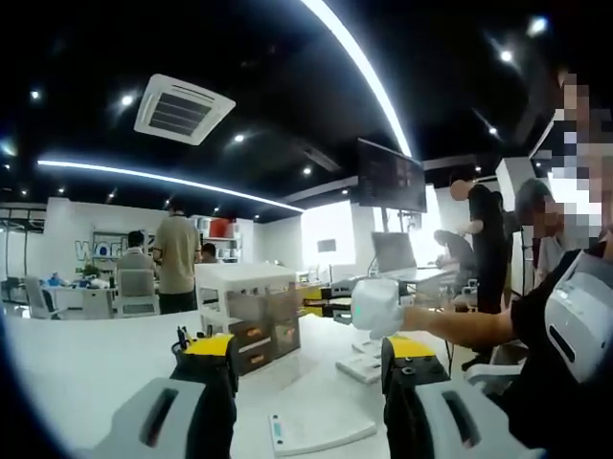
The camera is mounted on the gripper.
The depth of the spot at pixel <339, 240> is 5.4 m.
How much farther the spot at pixel <283, 241> is than the spot at pixel <210, 186> from the camera: 2.2 m.
The distance of the spot at pixel <319, 363> from the spot at pixel <445, 347> is about 0.3 m.
When the spot at pixel <164, 104> and the spot at pixel <319, 363> are compared by camera distance, the farther is the spot at pixel <164, 104>.
From the lens, the spot at pixel <293, 129> is about 2.7 m away.
The spot at pixel <445, 347> lies at roughly 0.4 m from the camera.
